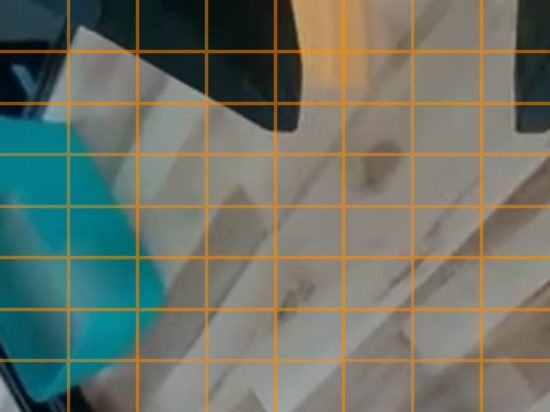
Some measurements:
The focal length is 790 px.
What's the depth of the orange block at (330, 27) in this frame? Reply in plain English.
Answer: The depth is 41.2cm.
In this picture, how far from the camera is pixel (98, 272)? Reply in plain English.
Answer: I'd estimate 59.0cm.
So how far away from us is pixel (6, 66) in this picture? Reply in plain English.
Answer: Around 92.1cm.
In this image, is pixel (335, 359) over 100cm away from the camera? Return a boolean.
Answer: false
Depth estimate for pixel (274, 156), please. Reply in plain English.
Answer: Maybe 49.5cm.
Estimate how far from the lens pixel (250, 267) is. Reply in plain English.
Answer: I'd say 53.1cm.
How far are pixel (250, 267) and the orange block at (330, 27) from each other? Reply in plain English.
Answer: About 18.3cm apart.
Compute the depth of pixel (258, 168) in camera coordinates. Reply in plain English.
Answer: The depth is 50.8cm.
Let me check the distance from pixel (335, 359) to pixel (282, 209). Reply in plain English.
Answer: About 9.8cm.
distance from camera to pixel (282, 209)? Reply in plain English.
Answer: Maybe 49.8cm.
